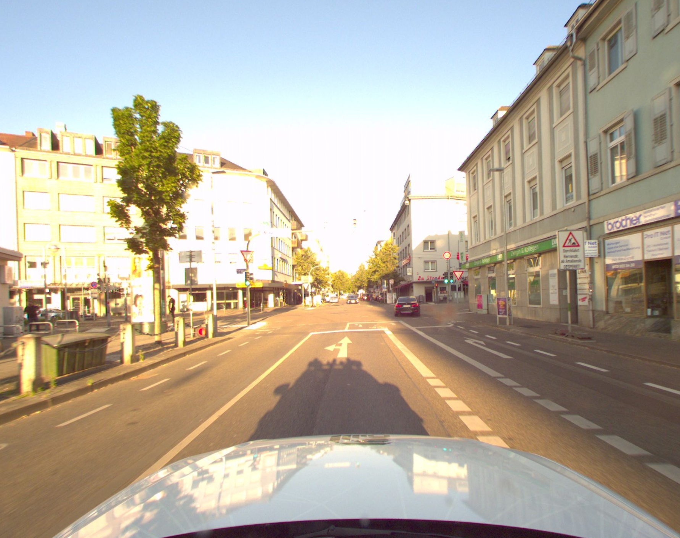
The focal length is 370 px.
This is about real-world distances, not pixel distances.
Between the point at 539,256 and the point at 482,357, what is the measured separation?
1090 cm

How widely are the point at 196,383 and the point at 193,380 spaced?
0.42m

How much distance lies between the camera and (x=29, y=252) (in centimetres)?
3759

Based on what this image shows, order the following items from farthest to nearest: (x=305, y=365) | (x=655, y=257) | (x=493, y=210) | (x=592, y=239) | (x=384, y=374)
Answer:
(x=493, y=210) > (x=592, y=239) > (x=655, y=257) > (x=305, y=365) > (x=384, y=374)

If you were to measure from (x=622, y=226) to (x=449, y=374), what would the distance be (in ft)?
31.1

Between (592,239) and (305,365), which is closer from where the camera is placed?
(305,365)

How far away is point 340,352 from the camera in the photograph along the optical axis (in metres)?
9.71

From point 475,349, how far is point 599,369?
3277mm

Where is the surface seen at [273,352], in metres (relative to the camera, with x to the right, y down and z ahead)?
(-1.88, 2.37, 10.58)

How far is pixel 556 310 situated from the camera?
16082 mm

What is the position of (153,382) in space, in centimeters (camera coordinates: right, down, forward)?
(-383, 232, 765)

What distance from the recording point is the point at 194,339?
14.1m

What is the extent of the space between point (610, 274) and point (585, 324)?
7.31 ft

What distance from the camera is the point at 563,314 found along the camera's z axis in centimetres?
1573

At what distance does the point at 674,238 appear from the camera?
33.3 ft

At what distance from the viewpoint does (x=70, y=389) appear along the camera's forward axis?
705 cm

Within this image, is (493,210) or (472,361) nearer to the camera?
(472,361)

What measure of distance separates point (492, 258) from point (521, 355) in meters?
14.4

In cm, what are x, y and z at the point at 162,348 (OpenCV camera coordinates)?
(-563, 252, 1190)

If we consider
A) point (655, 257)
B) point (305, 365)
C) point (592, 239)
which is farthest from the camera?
point (592, 239)

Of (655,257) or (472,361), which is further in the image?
(655,257)

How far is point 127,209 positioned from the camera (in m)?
13.7

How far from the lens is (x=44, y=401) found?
636 centimetres
